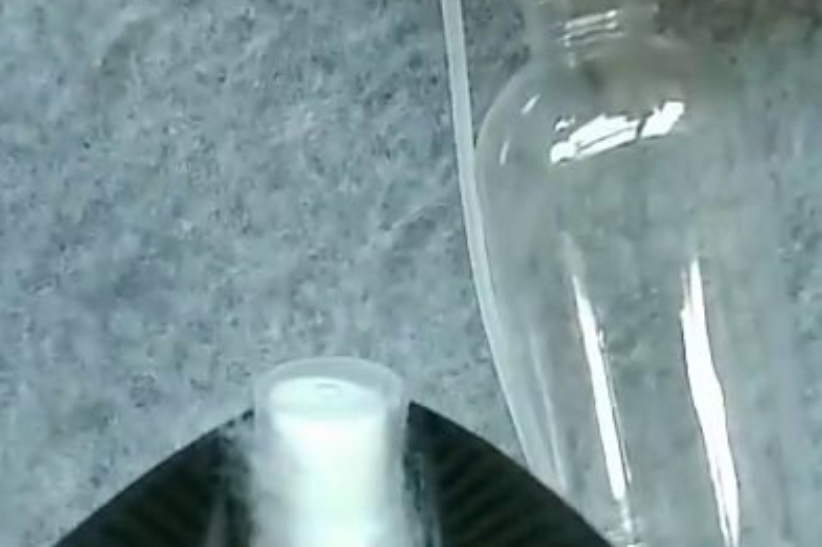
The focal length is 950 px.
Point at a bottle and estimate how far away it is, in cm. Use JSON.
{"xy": [625, 191], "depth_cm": 16.3}
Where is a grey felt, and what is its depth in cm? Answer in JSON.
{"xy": [53, 137], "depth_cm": 16.7}
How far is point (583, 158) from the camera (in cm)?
16.2
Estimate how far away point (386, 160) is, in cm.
16.4
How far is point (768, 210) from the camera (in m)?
0.16
